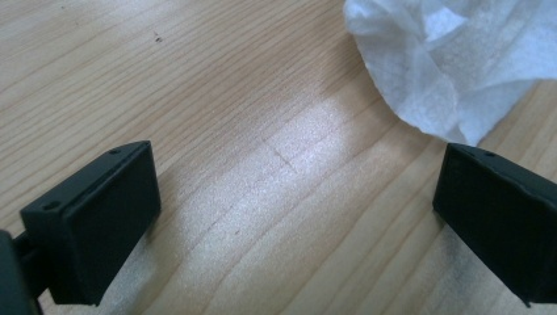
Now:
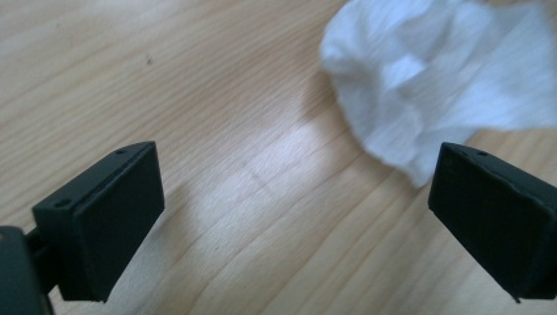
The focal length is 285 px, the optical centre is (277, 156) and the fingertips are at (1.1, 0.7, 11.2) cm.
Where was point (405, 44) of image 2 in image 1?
[441, 1]
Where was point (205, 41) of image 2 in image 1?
[217, 17]
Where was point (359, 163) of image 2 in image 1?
[391, 136]
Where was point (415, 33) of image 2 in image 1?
out of view
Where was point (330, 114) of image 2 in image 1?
[355, 86]
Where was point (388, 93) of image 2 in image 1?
[424, 52]
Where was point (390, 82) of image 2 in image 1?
[427, 37]
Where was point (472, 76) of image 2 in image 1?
[521, 27]
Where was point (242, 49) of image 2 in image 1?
[256, 23]
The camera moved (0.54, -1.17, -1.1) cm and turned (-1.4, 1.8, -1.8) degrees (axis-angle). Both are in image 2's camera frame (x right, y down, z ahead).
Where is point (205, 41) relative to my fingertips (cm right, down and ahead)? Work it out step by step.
In image 1: (217, 17)
Lens distortion: small
With the camera's turn undone = (217, 17) rotated by (1.4, -1.8, 1.8) degrees = (211, 5)
Shift in y = 5 - 41 = -36 px
Pixels from centre = 5 - 156 = -151 px
Depth = (focal length · move down - pixels from centre · move ahead) / shift = (285 · (-1.17) - (-151) · (-1.1)) / (-36) = (-333.45 - 166.1) / (-36) = -499.55 / (-36) = 13.9 cm
Right of the camera = (x - centre x) · depth / focal length = (205 - 277) · 13.9 / 285 = -3.5 cm
Down from the camera = (y - centre y) · depth / focal length = (41 - 156) · 13.9 / 285 = -5.6 cm
Offset = (right, down, depth) - fingertips = (-3.5, -5.6, 13.9) - (1.1, 0.7, 11.2) = (-4.6, -6.3, 2.7) cm
Would the fingertips close on that exact spot? no
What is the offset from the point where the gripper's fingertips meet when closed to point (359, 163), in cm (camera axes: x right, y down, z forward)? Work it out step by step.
In image 1: (391, 136)
Lens distortion: small
With the camera's turn undone = (391, 136) rotated by (1.4, -1.8, 1.8) degrees = (382, 133)
Shift in y = 133 - 163 = -30 px
Pixels from centre = 133 - 156 = -23 px
Depth = (focal length · move down - pixels from centre · move ahead) / shift = (285 · (-1.17) - (-23) · (-1.1)) / (-30) = (-333.45 - 25.3) / (-30) = -358.75 / (-30) = 12.0 cm
Right of the camera = (x - centre x) · depth / focal length = (359 - 277) · 12.0 / 285 = 3.5 cm
Down from the camera = (y - centre y) · depth / focal length = (163 - 156) · 12.0 / 285 = 0.3 cm
Offset = (right, down, depth) - fingertips = (3.5, 0.3, 12.0) - (1.1, 0.7, 11.2) = (2.4, -0.4, 0.8) cm
Would the fingertips close on that exact spot? maybe
